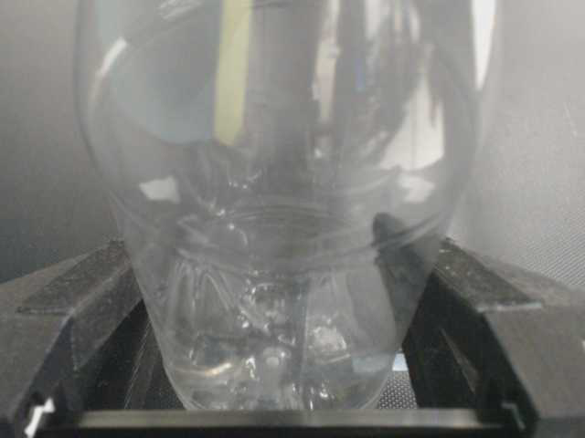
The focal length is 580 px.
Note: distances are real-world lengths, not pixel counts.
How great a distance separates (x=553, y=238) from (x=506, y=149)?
0.04 meters

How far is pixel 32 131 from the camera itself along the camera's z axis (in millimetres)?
203

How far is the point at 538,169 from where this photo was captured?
0.20 m

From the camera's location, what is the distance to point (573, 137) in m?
0.21

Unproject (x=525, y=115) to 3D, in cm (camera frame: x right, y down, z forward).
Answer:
(9.0, -3.7, 21.5)

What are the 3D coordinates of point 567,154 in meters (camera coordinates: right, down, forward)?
(0.100, -0.021, 0.203)

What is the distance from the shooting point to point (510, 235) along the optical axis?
0.616ft

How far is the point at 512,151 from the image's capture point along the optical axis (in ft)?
0.68

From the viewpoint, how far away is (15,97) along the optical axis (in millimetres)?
213

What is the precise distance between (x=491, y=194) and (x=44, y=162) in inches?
5.98

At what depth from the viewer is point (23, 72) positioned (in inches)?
8.62

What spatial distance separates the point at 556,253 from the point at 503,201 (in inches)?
0.96

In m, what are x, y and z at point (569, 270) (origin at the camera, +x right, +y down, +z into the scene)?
(0.089, 0.017, 0.180)

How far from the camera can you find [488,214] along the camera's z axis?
0.19m

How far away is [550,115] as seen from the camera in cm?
21.3
